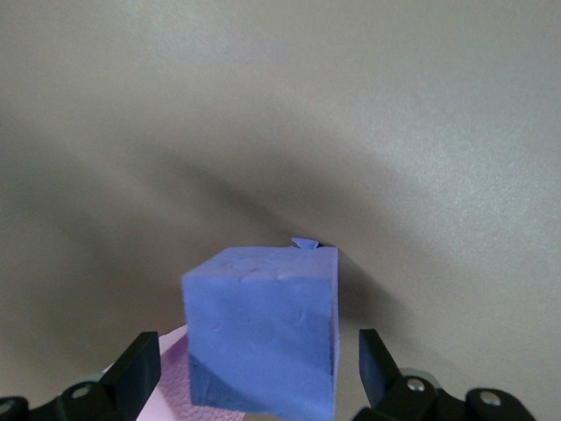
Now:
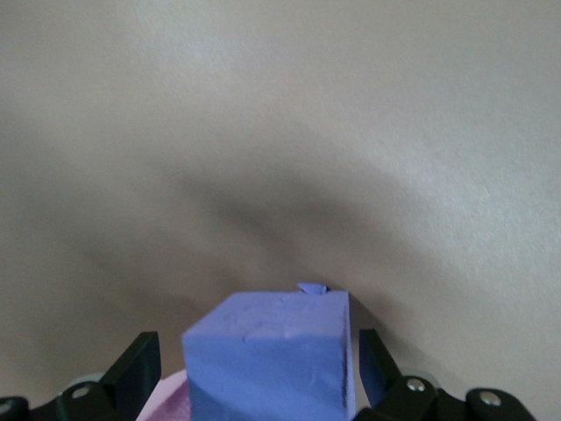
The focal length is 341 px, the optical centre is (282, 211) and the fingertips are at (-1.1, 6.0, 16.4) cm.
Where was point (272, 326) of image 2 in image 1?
[266, 271]
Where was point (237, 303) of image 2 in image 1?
[232, 255]
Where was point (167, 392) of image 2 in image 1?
[168, 345]
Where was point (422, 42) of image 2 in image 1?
out of view
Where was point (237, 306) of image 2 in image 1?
[232, 256]
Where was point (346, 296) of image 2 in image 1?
[336, 251]
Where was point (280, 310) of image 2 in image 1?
[274, 260]
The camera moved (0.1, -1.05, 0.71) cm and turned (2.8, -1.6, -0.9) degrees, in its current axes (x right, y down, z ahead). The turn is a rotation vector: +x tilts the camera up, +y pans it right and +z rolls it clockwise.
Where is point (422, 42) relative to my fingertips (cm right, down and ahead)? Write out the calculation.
Same point in image 1: out of view, so can't triangulate
Depth by eye ≈ 15.6 cm
Right of the camera ≈ 6.5 cm
Down from the camera ≈ -7.9 cm
Offset = (right, down, depth) − fingertips = (6.5, -7.9, 15.6) − (-1.1, 6.0, 16.4) = (7.6, -13.9, -0.8) cm
Between the fingers? no
